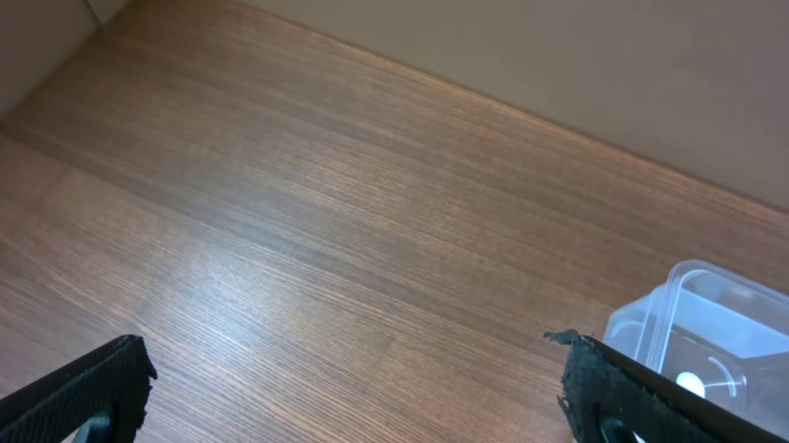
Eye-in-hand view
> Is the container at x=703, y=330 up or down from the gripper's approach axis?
Go down.
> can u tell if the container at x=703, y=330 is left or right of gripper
I'm going with right.
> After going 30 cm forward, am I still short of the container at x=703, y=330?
No.
